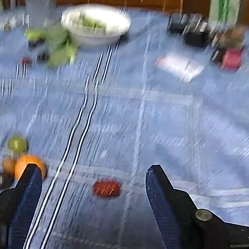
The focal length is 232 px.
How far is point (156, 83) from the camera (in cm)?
38.3
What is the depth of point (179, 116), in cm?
31.6
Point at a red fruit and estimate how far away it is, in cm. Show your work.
Location: (106, 188)
Opposite edges: (92, 188), (121, 188)
Span in the image = 121 - 92 = 29 px
Actual span ≈ 3.0 cm
Depth = focal length · actual span / span in the image = 232 · 3.0 / 29 = 24.0 cm
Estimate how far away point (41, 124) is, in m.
0.330
